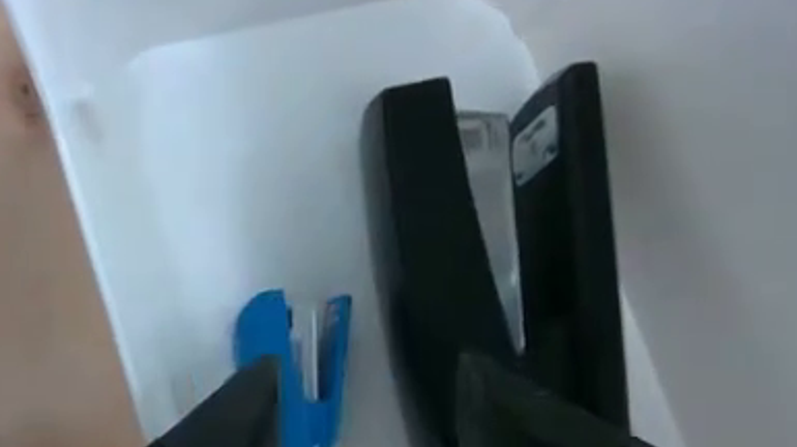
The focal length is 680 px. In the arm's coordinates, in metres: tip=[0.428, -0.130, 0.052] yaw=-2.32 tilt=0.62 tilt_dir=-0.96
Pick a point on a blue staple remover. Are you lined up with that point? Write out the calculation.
Blue staple remover: at (303, 334)
Spot straight below the gripper: (338, 408)
Gap right in the picture ≈ -0.008 m
Gap up in the picture ≈ 0.016 m
Picture right, in the arm's axes = (cos(yaw), sin(yaw)) = (cos(-2.32), sin(-2.32)) = (-0.681, -0.732)
Picture up, in the arm's axes = (-sin(yaw), cos(yaw)) = (0.732, -0.681)
Move = gap right × picture right + gap up × picture up = -0.008 × (-0.681, -0.732) + 0.016 × (0.732, -0.681) = (0.017, -0.005) m
Goal = tip + move = (0.428, -0.130) + (0.017, -0.005) = (0.445, -0.135) m
Distance to move = √(0.017² + (-0.005)²) = 0.018 m
Lined up (within 0.02 m)? 0.018 < 0.02, so yes
